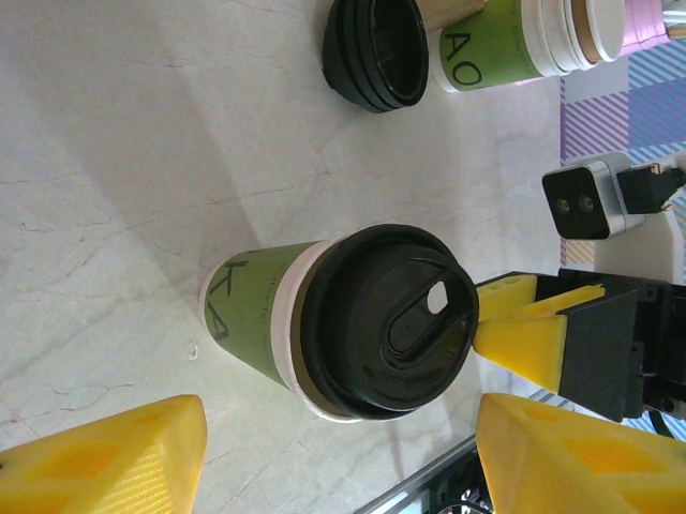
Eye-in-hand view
What is the depth value of the black lid at (387, 320), in mm? Format: JSON
=> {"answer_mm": 174}
What distance separates the spot at pixel (487, 26) from the black lid at (387, 320), in mm? Format: JSON
=> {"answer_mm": 304}
How far off is the spot at pixel (649, 170) from the spot at pixel (638, 69), in mm? Format: JSON
=> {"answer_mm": 562}
distance camera the spot at pixel (638, 69)
In mm, please. Format: JSON
=> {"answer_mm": 616}
